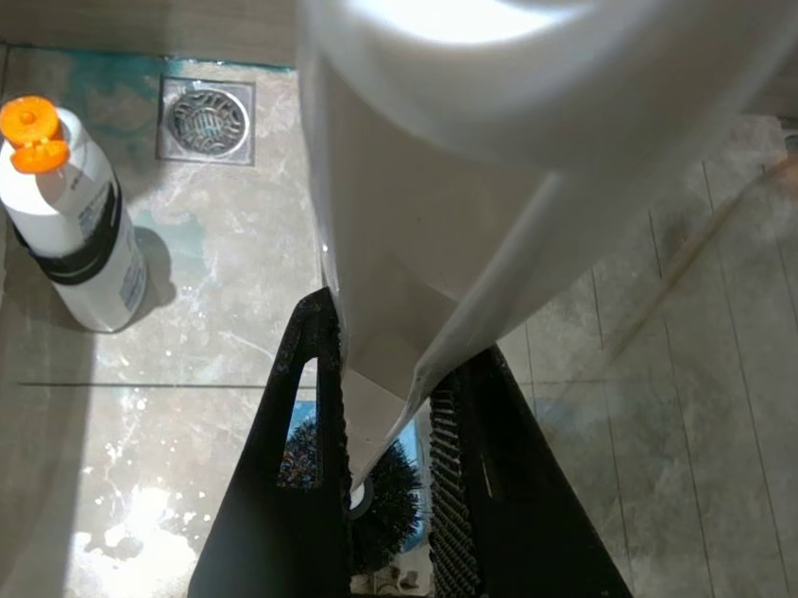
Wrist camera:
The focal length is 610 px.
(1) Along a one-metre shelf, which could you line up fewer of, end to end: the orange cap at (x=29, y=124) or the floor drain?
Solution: the floor drain
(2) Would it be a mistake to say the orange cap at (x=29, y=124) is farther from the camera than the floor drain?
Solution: yes
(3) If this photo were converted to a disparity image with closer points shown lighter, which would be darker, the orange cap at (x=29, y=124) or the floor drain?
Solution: the floor drain
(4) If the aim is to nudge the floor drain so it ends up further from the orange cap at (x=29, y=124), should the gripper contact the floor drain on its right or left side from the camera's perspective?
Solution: left
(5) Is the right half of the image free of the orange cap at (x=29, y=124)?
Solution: yes
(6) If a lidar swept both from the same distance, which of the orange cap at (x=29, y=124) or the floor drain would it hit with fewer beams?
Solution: the orange cap
